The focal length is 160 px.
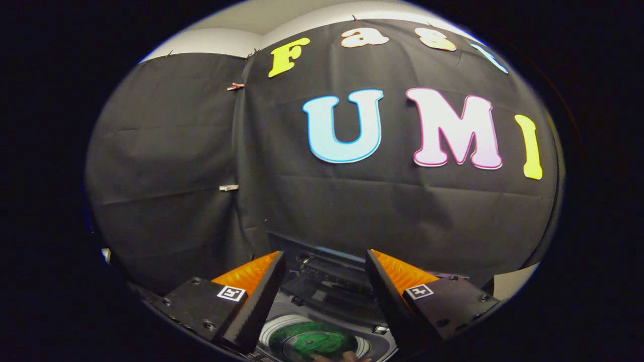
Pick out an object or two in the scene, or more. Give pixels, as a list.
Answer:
- top-loading washing machine (327,286)
- raised lid (322,254)

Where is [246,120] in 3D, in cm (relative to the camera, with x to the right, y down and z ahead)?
(-47.0, -45.4, 80.9)

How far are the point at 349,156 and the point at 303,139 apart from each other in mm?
220

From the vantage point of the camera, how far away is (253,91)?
2.517ft

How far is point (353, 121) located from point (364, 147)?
0.389ft

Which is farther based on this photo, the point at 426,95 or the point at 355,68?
the point at 355,68

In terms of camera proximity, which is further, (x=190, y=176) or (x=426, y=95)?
(x=190, y=176)

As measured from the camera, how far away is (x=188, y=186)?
0.63m

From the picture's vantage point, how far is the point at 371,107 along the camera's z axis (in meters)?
0.51

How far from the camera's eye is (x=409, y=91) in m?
0.43

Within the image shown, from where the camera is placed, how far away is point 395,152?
0.50 m

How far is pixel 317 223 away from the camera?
67.6 cm

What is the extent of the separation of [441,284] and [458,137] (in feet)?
1.81

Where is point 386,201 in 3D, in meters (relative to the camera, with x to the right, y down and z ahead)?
(0.204, 0.053, 0.537)

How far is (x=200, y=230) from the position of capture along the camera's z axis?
2.238 ft

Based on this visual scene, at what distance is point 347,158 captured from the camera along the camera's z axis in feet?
1.91

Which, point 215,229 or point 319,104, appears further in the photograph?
point 215,229

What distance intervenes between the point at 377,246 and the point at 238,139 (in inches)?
37.33
